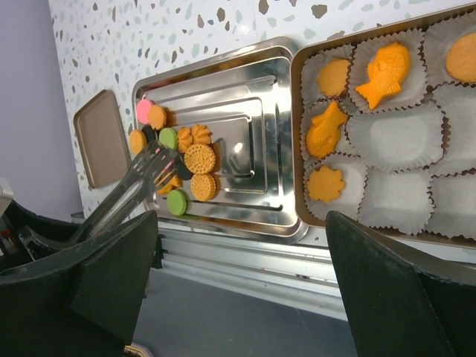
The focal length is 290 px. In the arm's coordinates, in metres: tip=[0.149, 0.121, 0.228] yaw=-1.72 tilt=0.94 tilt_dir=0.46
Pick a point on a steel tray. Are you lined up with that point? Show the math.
Steel tray: pixel (245, 97)
Going straight down, the gripper lands at: (363, 176)
Error right in the image ≈ -0.164 m
Error up in the image ≈ 0.097 m
Image right, in the arm's axes = (cos(yaw), sin(yaw)) = (cos(-1.72), sin(-1.72)) = (-0.149, -0.989)
Image up, in the arm's axes = (-sin(yaw), cos(yaw)) = (0.989, -0.149)
Move = error right × image right + error up × image up = -0.164 × (-0.149, -0.989) + 0.097 × (0.989, -0.149) = (0.120, 0.148) m
Target = tip + move = (0.149, 0.121) + (0.120, 0.148) = (0.269, 0.269) m
Length of the move = √(0.120² + 0.148²) = 0.191 m
Lined up (within 0.02 m)? 0.191 ≥ 0.02, so no
